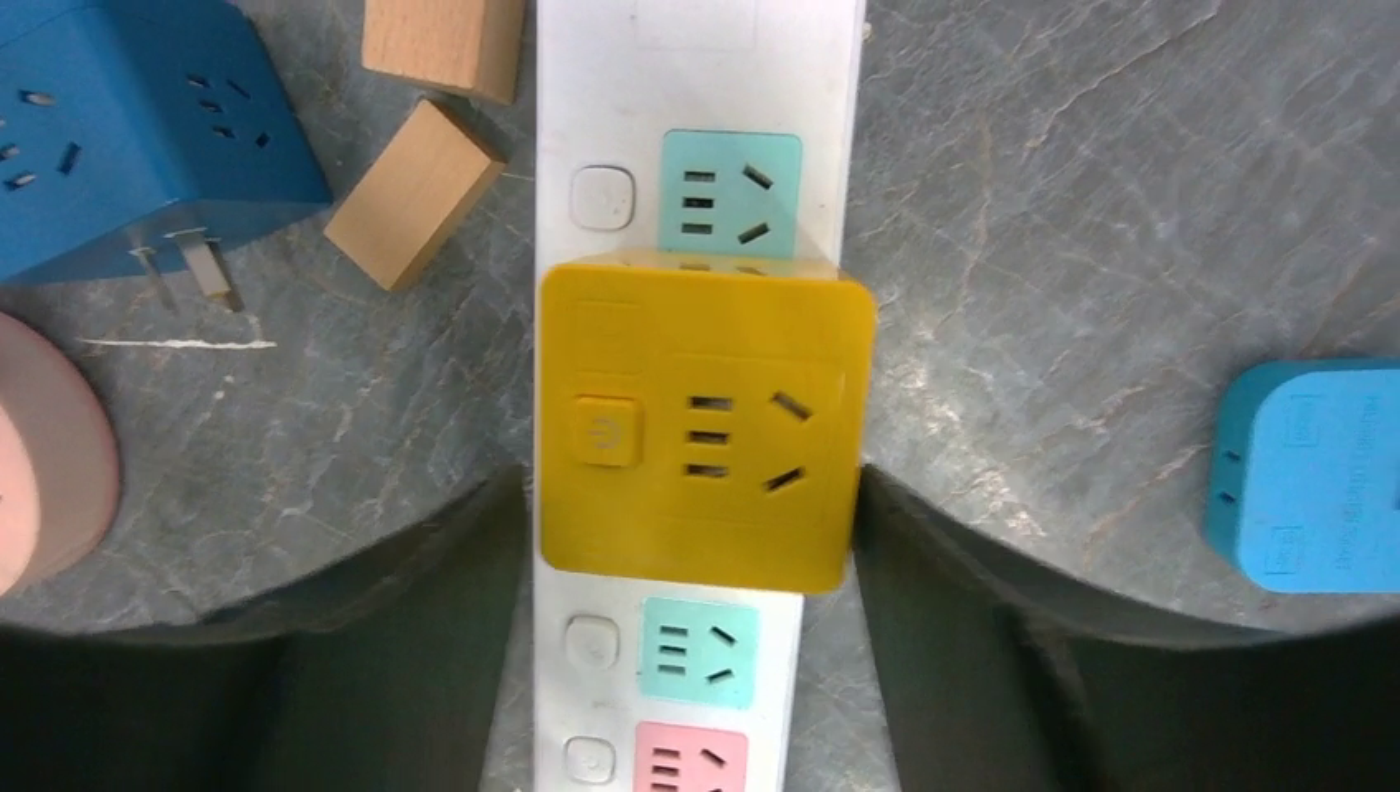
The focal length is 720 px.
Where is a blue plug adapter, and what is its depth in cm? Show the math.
Location: (1305, 466)
Opposite edges: (1302, 362), (1302, 591)
Size in the image = 591 − 362 = 229 px
Real size ≈ 6.6 cm
Depth = focal length × real size ÷ size in the image = 720 × 6.6 ÷ 229 = 20.8 cm
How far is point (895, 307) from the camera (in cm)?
20.9
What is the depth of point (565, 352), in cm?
12.4
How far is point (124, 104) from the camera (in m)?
0.156
